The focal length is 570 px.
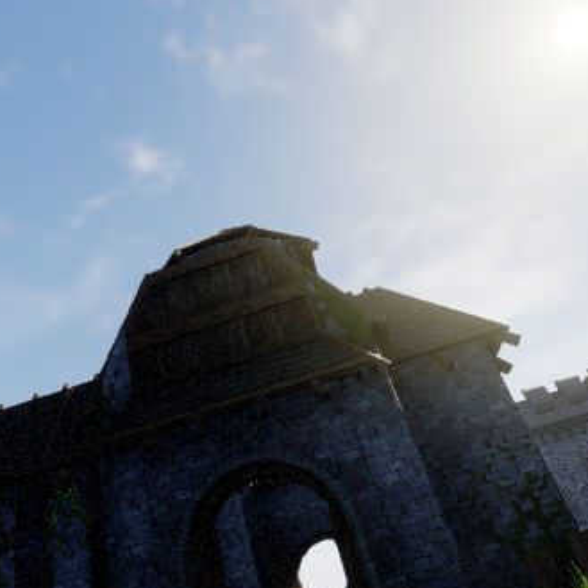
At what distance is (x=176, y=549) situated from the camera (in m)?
10.9

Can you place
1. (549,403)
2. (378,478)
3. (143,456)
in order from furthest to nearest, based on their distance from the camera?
(549,403) → (143,456) → (378,478)

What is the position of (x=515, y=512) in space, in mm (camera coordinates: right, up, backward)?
(4767, -4818, -13130)

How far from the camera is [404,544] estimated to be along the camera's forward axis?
10.3 m

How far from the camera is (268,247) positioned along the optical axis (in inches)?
546

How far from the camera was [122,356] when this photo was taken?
13.1m

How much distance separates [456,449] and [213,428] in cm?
589

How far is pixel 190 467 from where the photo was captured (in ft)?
38.1

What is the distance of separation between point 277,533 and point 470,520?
1040cm

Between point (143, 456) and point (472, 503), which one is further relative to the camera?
point (472, 503)

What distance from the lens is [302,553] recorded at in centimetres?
2120

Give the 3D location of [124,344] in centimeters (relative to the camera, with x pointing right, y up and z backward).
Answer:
(-408, -123, -1321)

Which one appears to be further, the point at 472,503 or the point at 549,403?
the point at 549,403

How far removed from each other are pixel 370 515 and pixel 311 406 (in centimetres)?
235

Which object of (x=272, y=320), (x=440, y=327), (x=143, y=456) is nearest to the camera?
(x=143, y=456)

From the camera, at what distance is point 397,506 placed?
10.7 m

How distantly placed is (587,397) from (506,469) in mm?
35558

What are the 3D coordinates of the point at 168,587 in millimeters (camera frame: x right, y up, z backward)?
(-2406, -5588, -10567)

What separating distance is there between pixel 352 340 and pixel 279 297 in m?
1.98

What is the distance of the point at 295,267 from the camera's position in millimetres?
13476

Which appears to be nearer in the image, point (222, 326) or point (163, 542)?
point (163, 542)

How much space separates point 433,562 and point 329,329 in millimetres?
4818

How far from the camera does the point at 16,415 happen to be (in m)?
17.5
